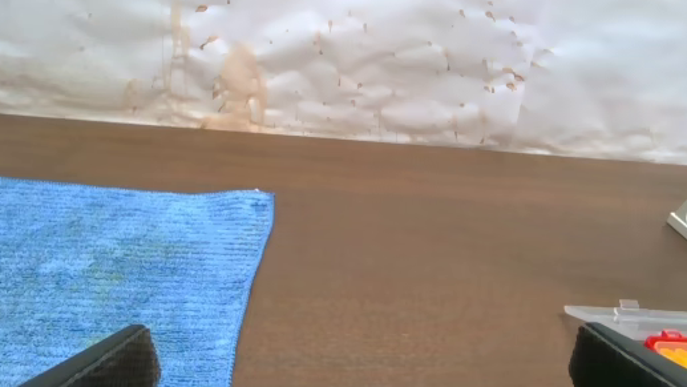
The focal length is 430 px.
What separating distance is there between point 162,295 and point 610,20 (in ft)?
2.041

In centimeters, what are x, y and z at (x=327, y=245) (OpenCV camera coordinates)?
(-1.5, 4.9, 40.6)

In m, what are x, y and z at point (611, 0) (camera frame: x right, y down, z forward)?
(0.349, -0.251, 0.546)

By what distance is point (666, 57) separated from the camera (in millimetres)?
581

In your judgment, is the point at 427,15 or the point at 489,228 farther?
the point at 427,15

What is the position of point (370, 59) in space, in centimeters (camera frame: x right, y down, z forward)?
(3.6, -17.9, 57.4)

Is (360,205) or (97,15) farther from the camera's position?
(97,15)

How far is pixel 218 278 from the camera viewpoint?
0.351 metres

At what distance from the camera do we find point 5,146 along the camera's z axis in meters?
0.517

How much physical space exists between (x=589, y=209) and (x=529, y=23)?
9.93 inches

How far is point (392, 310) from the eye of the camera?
1.123 feet

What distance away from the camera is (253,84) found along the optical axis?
1.923 feet

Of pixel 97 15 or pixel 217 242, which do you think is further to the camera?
pixel 97 15

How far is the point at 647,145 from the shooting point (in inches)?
25.15

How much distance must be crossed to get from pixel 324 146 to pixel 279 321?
0.312m

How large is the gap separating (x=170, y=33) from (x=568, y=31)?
519 mm

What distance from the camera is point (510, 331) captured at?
1.090 ft

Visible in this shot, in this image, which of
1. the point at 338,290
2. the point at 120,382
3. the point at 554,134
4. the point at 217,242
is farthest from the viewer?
the point at 554,134

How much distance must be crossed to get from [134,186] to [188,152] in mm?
96

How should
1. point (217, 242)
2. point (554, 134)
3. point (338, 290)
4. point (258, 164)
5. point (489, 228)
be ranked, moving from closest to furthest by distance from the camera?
point (338, 290) → point (217, 242) → point (489, 228) → point (258, 164) → point (554, 134)

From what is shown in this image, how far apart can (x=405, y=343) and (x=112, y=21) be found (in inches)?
20.47

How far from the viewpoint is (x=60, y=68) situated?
57.0cm

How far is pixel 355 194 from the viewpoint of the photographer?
0.491m
